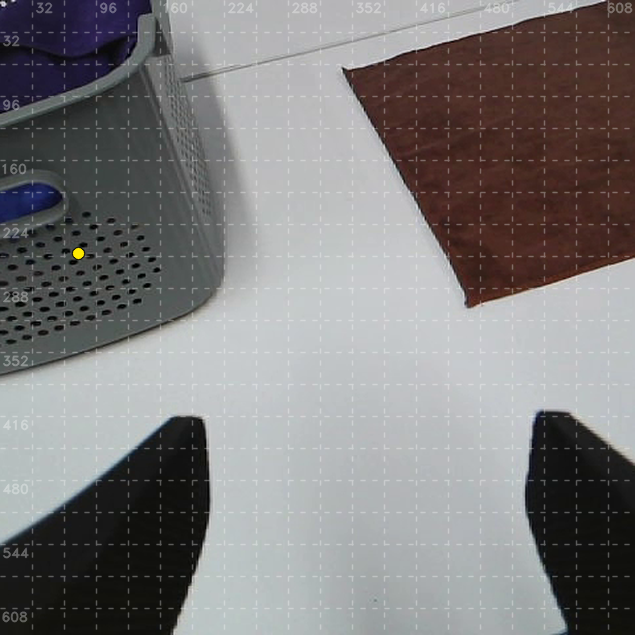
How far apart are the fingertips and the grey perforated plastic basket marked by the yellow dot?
32.3 centimetres.
